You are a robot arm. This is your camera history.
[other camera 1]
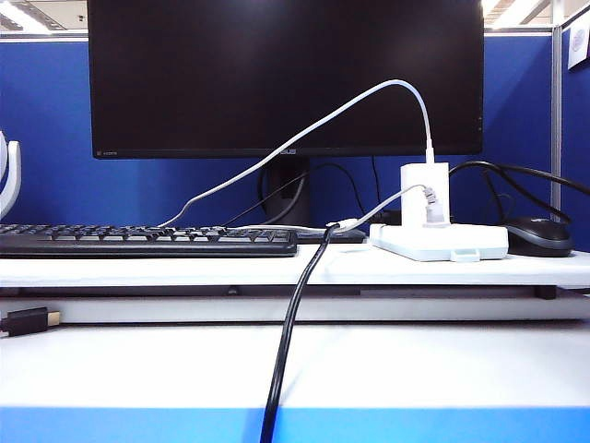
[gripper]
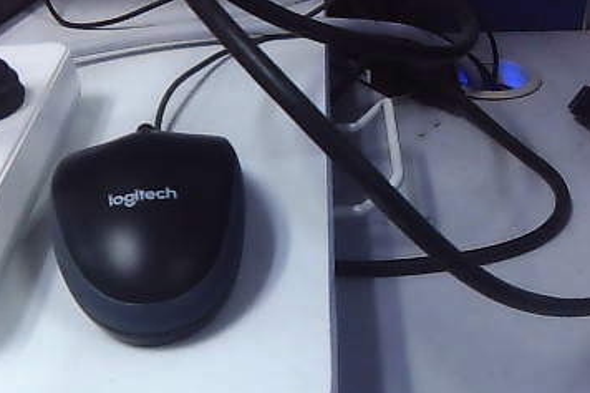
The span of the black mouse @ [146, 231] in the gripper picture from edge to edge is 56mm.
